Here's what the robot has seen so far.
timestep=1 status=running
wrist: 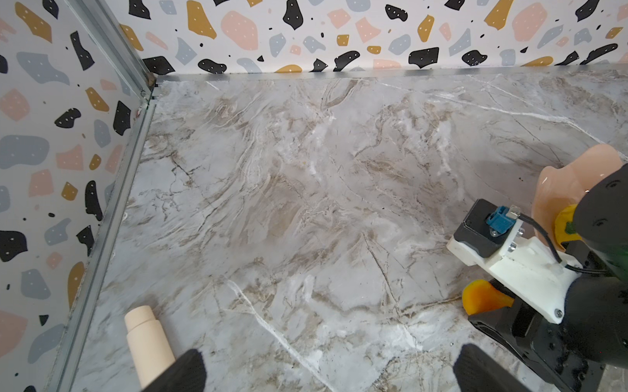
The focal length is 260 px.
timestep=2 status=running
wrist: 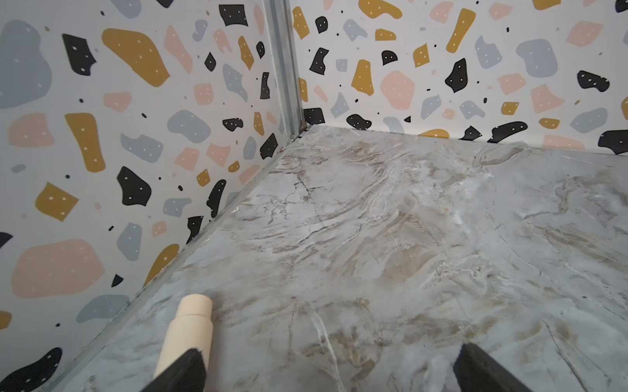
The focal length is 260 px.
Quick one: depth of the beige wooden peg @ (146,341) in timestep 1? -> 10.6 inches
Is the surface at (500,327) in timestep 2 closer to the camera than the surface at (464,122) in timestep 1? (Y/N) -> Y
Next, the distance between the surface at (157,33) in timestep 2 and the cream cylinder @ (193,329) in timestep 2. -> 11.3 inches
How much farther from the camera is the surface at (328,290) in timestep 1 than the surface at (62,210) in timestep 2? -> 2.6 inches
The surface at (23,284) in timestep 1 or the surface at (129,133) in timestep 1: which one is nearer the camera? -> the surface at (23,284) in timestep 1
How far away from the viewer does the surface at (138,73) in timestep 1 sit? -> 19.5 inches
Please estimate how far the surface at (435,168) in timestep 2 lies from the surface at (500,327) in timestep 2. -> 8.6 inches
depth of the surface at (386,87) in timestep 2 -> 18.0 inches
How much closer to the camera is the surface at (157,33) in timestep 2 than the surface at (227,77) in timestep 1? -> 8.2 inches
